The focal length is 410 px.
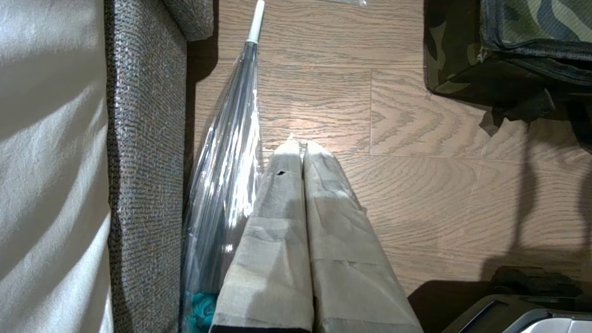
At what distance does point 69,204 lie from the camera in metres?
0.22

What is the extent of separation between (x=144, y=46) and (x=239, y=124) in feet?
0.91

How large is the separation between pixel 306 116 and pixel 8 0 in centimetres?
46.2

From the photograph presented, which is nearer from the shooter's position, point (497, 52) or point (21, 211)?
point (21, 211)

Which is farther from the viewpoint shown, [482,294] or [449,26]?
[482,294]

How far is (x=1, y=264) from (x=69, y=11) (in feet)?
0.45

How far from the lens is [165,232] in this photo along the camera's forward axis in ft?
1.31

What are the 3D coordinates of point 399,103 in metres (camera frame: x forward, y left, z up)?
(0.617, -0.152, 0.093)

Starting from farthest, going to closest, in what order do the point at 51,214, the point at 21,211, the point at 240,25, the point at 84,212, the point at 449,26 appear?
the point at 240,25 > the point at 449,26 > the point at 84,212 > the point at 51,214 > the point at 21,211

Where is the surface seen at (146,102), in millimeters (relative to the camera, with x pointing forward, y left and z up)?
(316, 121, 51)

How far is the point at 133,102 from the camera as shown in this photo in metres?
0.29

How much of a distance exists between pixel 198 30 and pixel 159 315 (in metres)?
0.30

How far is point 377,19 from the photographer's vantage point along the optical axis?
0.62m

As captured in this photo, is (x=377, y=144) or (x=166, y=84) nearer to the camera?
(x=166, y=84)

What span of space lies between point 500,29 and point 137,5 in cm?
36.6

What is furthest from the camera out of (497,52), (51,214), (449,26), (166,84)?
(449,26)

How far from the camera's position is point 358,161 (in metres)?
0.61

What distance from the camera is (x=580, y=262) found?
0.63 m

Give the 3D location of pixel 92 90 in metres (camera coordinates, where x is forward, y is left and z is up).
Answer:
(0.241, 0.126, 0.047)

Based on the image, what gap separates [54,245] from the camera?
0.678 feet

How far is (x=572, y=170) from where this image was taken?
62.9cm

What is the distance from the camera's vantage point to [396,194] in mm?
612

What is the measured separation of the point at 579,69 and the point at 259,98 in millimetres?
391
